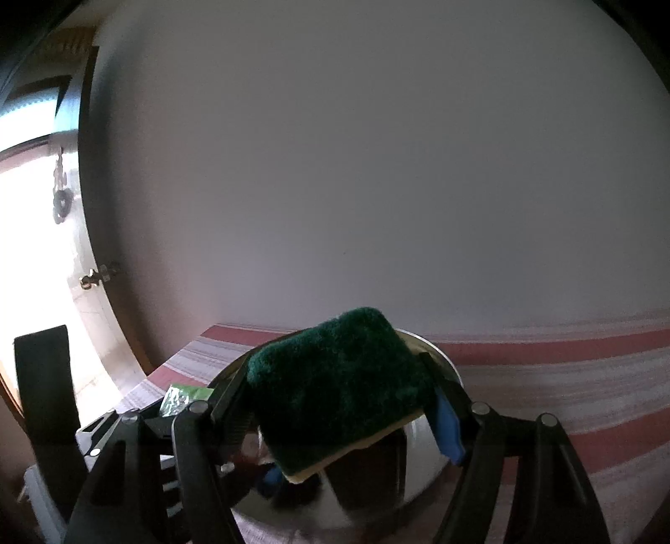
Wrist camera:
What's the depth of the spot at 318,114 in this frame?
around 33.9cm

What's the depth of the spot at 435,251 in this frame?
around 36.6cm

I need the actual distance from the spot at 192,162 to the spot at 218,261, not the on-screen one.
around 24.1cm

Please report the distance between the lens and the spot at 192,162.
around 45.9cm

